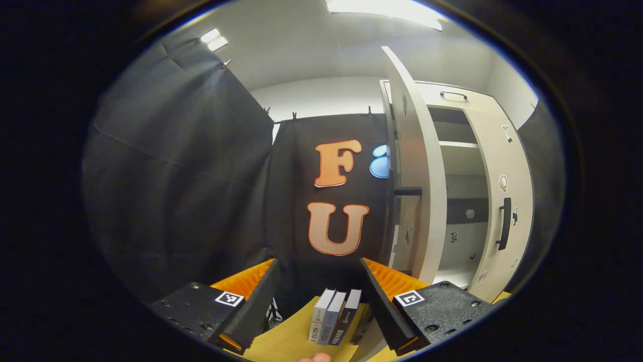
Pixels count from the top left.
In this image, the depth of the surface at (265,119) is roughly 0.913m.
Comparing how far the surface at (369,133) and the surface at (401,277) are from the camera, the farther is the surface at (369,133).
In camera coordinates, the surface at (334,244) has a depth of 0.794m.
The z-distance from the camera to the surface at (311,190) is 0.900m.
The distance from the camera to the surface at (231,93) is 0.567m.
